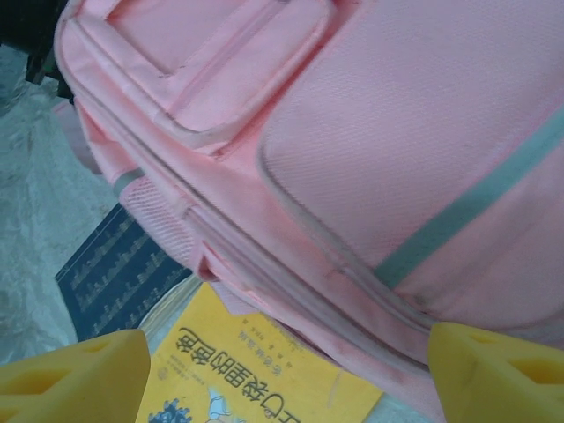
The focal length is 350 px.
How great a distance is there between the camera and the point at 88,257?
1.110 feet

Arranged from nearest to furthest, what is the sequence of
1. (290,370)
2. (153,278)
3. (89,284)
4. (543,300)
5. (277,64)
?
1. (543,300)
2. (277,64)
3. (290,370)
4. (153,278)
5. (89,284)

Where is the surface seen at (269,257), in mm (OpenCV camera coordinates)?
(-7, 22, 163)

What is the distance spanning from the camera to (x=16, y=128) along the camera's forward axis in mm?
482

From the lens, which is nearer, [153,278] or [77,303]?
[153,278]

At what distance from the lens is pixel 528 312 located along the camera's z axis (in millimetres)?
119

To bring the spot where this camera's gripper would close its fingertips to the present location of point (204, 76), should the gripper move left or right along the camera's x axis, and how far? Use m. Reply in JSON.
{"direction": "left", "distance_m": 0.044}

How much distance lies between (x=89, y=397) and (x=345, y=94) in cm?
14.3

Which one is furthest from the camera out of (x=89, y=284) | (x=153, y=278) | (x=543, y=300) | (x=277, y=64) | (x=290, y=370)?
(x=89, y=284)

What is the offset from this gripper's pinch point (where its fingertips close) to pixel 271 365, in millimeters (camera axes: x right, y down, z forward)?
(-9, 67, 135)

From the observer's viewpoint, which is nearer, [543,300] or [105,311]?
[543,300]

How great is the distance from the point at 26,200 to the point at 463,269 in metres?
0.49

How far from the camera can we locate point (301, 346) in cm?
22.3

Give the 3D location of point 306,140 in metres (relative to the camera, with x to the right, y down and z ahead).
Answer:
(0.010, -0.032, 0.155)

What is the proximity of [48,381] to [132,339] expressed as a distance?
19 millimetres

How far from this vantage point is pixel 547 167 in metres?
0.12

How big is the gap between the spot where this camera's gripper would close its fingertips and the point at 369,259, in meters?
0.06

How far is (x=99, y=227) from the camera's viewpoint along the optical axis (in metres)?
0.35

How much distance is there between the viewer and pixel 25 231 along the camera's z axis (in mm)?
405

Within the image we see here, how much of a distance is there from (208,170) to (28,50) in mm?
217

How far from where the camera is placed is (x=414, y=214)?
135 millimetres

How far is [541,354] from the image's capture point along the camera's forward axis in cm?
7.1

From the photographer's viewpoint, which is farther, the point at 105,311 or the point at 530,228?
the point at 105,311

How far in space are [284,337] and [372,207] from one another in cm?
12.9

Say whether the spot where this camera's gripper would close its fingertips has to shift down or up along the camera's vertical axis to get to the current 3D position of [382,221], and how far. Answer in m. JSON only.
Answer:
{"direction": "up", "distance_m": 0.031}

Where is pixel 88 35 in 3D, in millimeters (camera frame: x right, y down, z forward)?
(-127, -115, 222)
